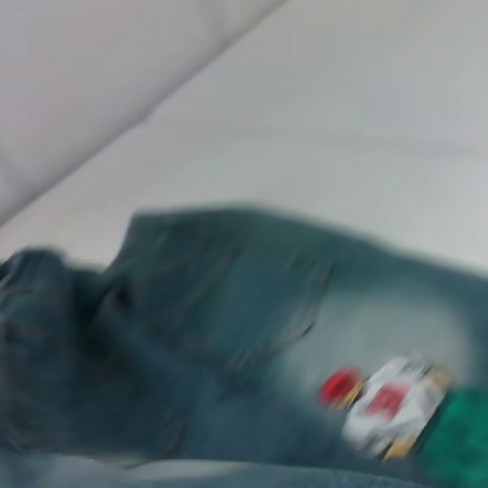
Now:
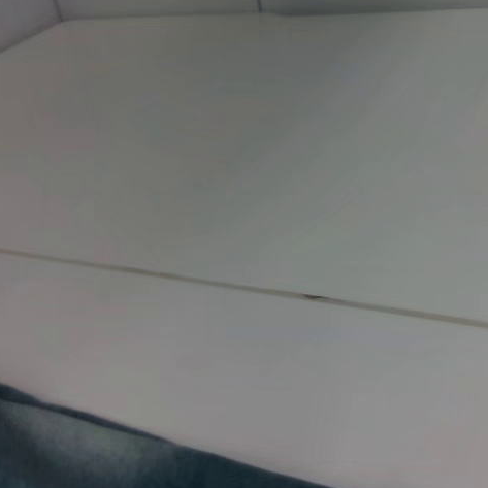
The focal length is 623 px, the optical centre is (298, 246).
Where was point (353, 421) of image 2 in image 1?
out of view
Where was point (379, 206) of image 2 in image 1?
out of view
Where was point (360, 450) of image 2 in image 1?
out of view
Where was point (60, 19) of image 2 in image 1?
out of view
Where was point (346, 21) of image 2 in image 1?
out of view
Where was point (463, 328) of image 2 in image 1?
out of view
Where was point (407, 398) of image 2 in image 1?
out of view
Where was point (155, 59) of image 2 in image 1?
out of view
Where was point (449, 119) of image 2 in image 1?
out of view
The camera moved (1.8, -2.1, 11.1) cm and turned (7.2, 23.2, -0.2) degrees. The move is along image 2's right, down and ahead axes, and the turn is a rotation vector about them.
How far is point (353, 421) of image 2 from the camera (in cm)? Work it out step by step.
In image 1: out of view, so can't triangulate
Depth ≈ 31.2 cm
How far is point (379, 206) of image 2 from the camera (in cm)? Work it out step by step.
In image 1: out of view, so can't triangulate
Depth ≈ 47.2 cm
